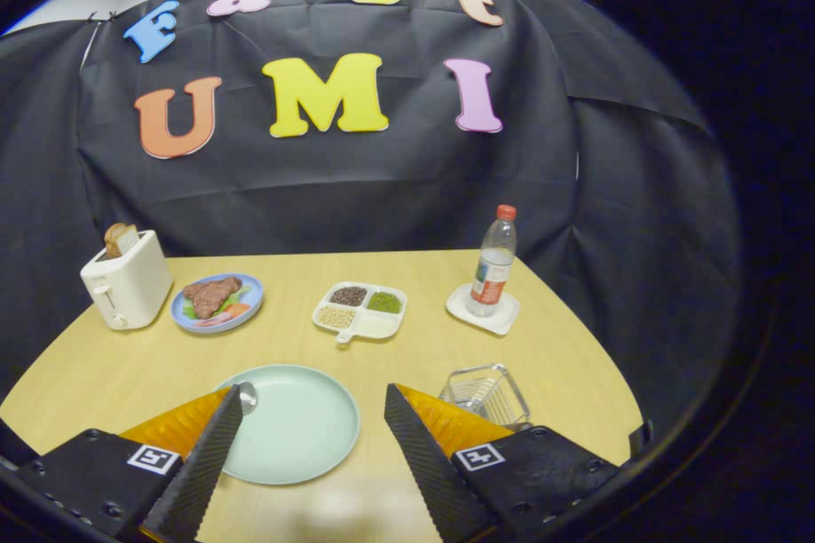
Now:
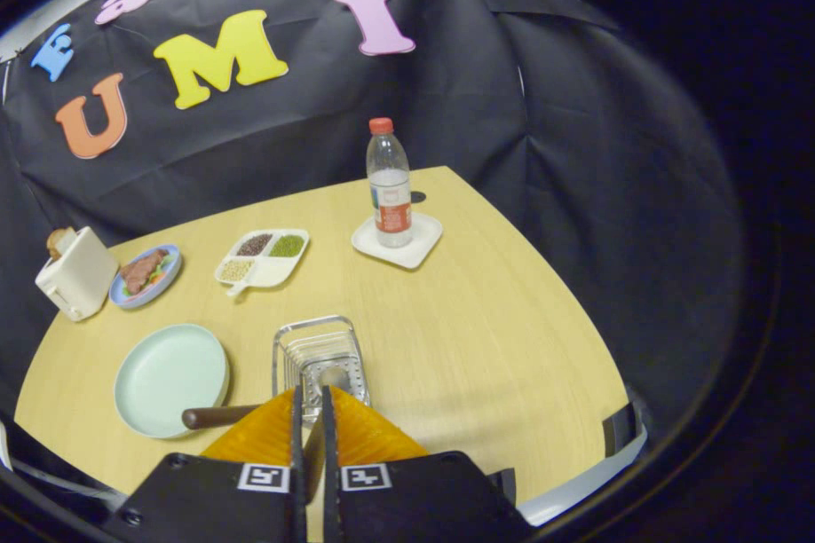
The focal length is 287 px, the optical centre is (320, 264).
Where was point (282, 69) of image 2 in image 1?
[383, 124]
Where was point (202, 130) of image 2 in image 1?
[290, 165]
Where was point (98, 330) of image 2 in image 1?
[148, 347]
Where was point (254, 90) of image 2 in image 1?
[351, 137]
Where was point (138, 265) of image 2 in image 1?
[209, 288]
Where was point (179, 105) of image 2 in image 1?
[274, 131]
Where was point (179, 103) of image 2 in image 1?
[274, 130]
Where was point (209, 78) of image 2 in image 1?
[311, 112]
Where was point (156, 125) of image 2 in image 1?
[243, 145]
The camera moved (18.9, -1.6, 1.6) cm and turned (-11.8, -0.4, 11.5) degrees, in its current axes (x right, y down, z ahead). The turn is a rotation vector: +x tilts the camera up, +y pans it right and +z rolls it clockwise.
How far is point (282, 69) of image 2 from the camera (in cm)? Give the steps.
Match in image 1: (383, 124)
Lens distortion: too large to triangulate
Depth by eye ≈ 61.6 cm
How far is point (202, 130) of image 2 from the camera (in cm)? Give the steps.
Match in image 1: (290, 165)
Lens distortion: too large to triangulate
Depth by eye ≈ 71.9 cm
